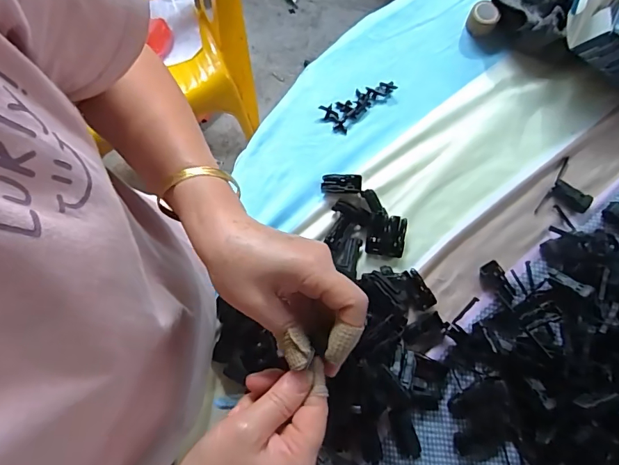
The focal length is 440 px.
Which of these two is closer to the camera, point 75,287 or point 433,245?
point 75,287

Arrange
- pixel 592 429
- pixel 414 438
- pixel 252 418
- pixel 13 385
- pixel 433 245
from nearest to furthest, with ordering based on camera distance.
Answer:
pixel 13 385 → pixel 252 418 → pixel 592 429 → pixel 414 438 → pixel 433 245

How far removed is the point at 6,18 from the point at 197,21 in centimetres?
102.9

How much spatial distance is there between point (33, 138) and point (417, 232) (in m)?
0.410

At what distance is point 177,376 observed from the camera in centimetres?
32.3

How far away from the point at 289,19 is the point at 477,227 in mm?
1383

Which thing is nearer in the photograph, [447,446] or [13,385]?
[13,385]

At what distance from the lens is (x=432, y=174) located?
537 millimetres

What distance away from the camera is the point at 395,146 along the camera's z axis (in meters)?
0.546

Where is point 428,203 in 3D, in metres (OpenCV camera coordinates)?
(0.144, -0.035, 0.527)

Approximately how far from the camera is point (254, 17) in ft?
5.325

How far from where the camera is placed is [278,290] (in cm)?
26.6

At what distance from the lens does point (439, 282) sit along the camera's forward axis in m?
0.505

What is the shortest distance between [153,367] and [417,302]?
0.308 m

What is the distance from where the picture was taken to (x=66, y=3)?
218 millimetres

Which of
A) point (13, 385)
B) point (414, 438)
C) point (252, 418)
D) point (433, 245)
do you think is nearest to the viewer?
point (13, 385)

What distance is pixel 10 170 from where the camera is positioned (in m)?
0.184

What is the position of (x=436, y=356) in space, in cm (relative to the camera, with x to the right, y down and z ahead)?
(13.9, 13.5, 47.8)

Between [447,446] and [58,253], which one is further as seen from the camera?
[447,446]

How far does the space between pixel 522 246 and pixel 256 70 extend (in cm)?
129.5

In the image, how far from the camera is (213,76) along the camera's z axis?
1069 mm

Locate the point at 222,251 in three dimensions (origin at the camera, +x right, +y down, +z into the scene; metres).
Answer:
(-0.052, 0.011, 0.262)

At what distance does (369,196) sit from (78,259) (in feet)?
1.204
